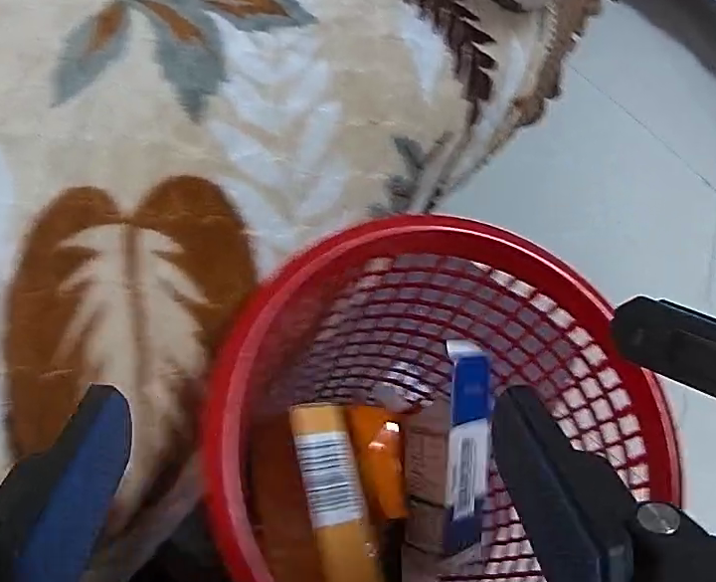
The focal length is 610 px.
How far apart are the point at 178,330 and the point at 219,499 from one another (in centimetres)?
6.9

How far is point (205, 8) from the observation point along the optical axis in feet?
0.97

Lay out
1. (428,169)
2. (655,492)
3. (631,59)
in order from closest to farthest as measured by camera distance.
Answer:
(655,492) → (428,169) → (631,59)

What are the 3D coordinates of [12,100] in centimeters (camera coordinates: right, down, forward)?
(-14.9, -8.0, 22.4)

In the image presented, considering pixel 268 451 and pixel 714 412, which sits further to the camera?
pixel 714 412

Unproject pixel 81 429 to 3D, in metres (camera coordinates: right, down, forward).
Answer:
(-0.048, 0.025, 0.098)

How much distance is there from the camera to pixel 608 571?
6.8 cm

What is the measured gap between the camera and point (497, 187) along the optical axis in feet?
3.16

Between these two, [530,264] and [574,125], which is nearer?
[530,264]

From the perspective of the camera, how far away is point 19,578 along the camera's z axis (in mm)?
65

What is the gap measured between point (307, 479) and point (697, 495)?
31.25 inches

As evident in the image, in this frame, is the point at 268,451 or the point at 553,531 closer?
the point at 553,531

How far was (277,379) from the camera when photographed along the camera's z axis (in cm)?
25.5

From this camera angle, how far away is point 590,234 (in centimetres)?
98.6

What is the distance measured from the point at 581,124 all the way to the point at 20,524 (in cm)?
123.1

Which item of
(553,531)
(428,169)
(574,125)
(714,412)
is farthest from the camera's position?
(574,125)

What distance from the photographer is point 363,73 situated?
31.6 centimetres

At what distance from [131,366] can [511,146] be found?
933mm

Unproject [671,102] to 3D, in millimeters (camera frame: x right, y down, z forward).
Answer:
(807, -455, 1355)

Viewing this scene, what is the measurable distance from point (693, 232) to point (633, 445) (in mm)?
1022

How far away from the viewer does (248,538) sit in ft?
0.57

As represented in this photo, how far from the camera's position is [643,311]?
0.17 metres

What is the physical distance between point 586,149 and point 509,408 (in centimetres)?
111.9
